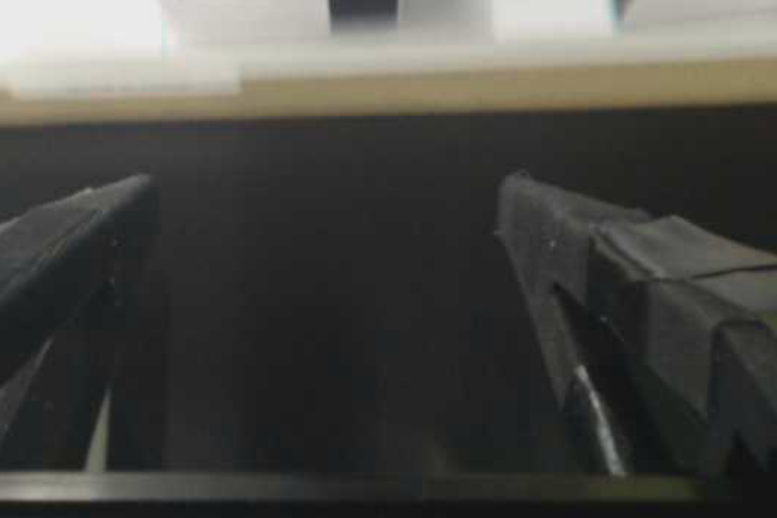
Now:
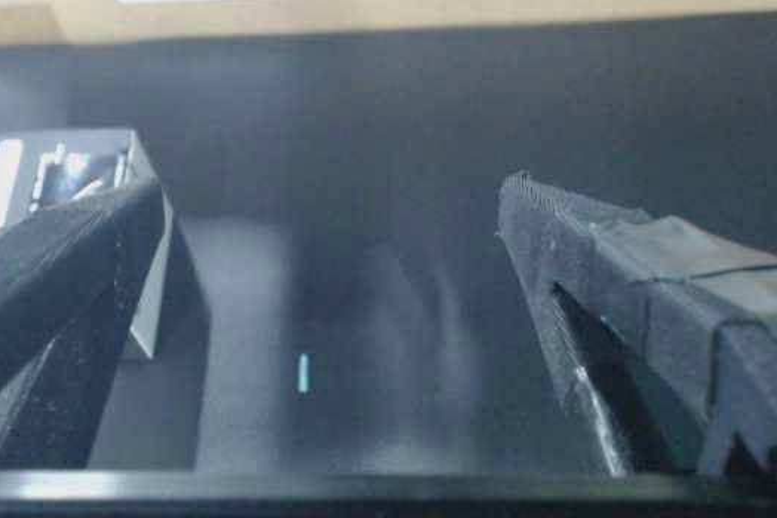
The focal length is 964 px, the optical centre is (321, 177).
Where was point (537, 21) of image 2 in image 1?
[555, 104]
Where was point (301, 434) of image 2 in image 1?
out of view
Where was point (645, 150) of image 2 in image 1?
hidden
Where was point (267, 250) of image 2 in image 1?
[231, 440]
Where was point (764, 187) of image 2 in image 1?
out of view
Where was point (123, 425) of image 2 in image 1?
out of view
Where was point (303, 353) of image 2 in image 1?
out of view
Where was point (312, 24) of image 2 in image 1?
[271, 110]
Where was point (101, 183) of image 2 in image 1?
hidden
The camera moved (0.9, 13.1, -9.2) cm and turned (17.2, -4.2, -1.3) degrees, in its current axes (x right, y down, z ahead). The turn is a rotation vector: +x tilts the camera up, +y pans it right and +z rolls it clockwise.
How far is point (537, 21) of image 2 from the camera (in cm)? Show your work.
In image 1: (555, 104)
Lens distortion: small
Corrected for the turn = (555, 104) rotated by (-17.2, 4.2, 1.3) degrees = (637, 405)
Disparity in y = 405 - 21 = 384 px
Pixels from centre = 405 - 177 = 228 px
Depth = (focal length × move down - pixels from centre × move ahead) / disparity = (964 × 13.1 - 228 × (-9.2)) / 384 = (12628.4 - (-2097.6)) / 384 = 14726 / 384 = 38.3 cm
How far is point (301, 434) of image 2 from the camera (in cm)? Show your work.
In image 1: out of view, so can't triangulate
Depth by eye ≈ 30.2 cm
